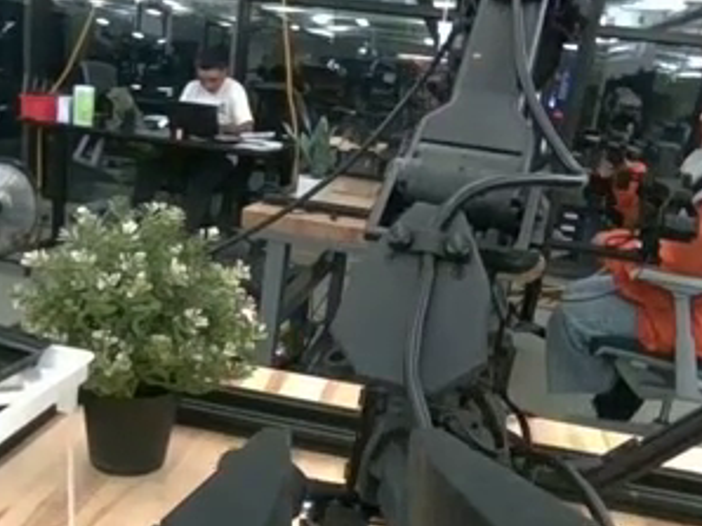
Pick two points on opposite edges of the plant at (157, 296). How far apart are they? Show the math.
Real size ≈ 17.1 cm
Endpoints: (15, 305), (243, 292)
Size in pixels = √((243 − 15)² + (305 − 292)²) = 228 px
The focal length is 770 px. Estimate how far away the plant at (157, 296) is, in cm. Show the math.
Depth = focal length × real size / size in pixels = 770 × 17.1 / 228 = 57.8 cm
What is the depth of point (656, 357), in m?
1.98
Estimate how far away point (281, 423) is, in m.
0.71
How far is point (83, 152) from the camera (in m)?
3.90
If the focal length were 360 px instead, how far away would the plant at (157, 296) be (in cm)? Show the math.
Depth = focal length × real size / size in pixels = 360 × 17.1 / 228 = 27.0 cm
